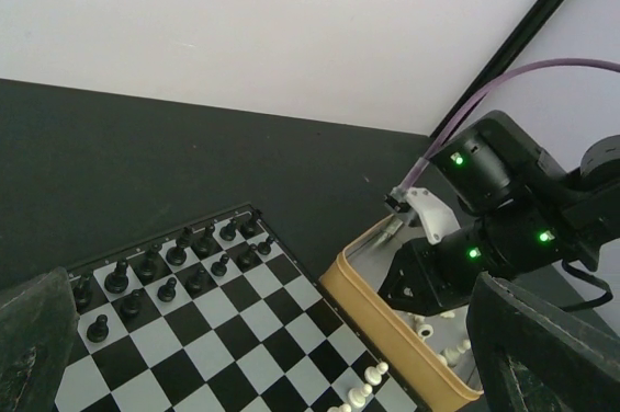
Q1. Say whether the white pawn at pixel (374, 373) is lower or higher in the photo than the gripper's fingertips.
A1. lower

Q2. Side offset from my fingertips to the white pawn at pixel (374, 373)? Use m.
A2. 0.091 to the right

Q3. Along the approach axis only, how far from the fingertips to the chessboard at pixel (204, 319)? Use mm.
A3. 200

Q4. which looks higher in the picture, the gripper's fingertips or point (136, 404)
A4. the gripper's fingertips

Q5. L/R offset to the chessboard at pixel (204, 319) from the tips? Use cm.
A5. 6.1 to the left

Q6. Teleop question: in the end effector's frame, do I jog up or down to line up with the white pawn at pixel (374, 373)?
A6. down

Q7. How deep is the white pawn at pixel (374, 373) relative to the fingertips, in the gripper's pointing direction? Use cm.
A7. 19.3

